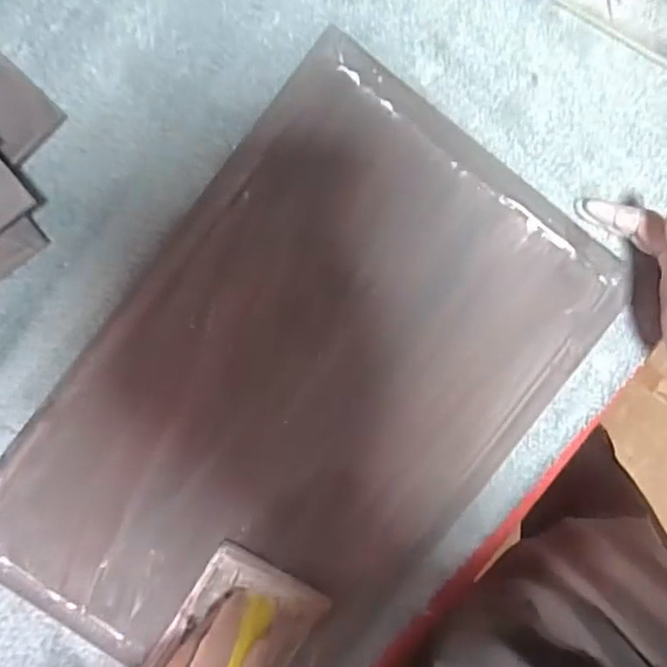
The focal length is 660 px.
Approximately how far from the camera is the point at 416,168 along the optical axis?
0.493 meters

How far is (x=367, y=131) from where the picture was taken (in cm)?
49.3

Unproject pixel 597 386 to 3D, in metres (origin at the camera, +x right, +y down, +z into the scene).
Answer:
(0.215, 0.043, 0.508)

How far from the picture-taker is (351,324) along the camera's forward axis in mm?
509

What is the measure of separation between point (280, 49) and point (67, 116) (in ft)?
0.541

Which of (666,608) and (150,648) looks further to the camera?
(150,648)

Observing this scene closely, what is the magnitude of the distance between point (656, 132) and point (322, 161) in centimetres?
26.4

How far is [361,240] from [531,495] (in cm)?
25.1

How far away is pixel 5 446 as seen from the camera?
54.9 centimetres

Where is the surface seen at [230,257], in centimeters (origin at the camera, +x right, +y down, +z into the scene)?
(-7.3, -5.6, 51.0)

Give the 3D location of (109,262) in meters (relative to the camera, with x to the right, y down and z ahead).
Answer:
(-0.164, -0.053, 0.530)

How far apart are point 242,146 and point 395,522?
31.1 centimetres

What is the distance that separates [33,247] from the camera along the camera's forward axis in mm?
527

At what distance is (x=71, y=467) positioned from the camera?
536 mm

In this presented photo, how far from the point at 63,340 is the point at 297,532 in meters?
0.230

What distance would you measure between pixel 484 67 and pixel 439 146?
0.074 meters

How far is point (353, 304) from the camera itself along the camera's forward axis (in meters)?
0.509

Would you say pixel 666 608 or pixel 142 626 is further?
pixel 142 626

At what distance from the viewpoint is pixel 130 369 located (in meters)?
0.524

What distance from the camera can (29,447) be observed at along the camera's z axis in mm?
540
